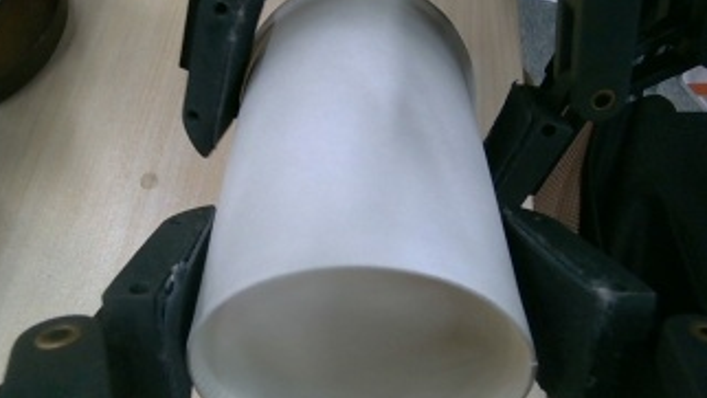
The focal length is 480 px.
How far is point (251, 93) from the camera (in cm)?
10.6
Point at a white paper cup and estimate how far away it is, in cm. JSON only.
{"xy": [363, 359], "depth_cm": 7.2}
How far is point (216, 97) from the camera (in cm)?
11.1
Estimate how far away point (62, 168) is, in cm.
16.6
